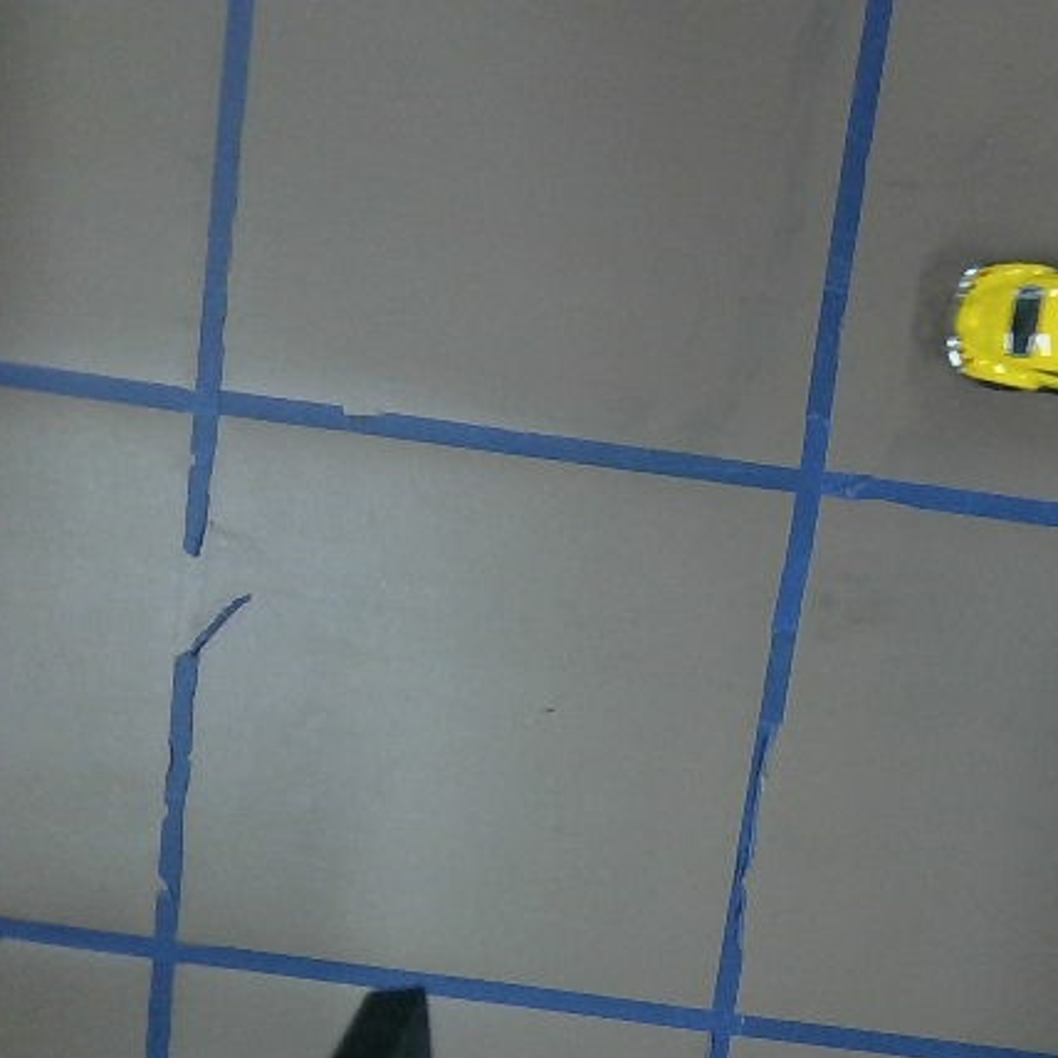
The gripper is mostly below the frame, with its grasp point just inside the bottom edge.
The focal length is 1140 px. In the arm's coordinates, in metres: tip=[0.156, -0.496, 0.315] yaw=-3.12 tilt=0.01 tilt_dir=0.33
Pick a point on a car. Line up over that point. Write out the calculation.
Car: at (1036, 327)
Where the gripper would land: (728, 657)
Offset right in the picture ≈ 0.121 m
Offset up in the picture ≈ 0.131 m
Picture right, in the arm's axes = (cos(yaw), sin(yaw)) = (cos(-3.12), sin(-3.12)) = (-1.000, -0.022)
Picture up, in the arm's axes = (-sin(yaw), cos(yaw)) = (0.022, -1.000)
Move = offset right × picture right + offset up × picture up = 0.121 × (-1.000, -0.022) + 0.131 × (0.022, -1.000) = (-0.118, -0.134) m
New position = tip + move = (0.156, -0.496) + (-0.118, -0.134) = (0.038, -0.630) m
Length of the move = √((-0.118)² + (-0.134)²) = 0.179 m
Lined up to begin with (within 0.02 m)? 0.179 ≥ 0.02, so no
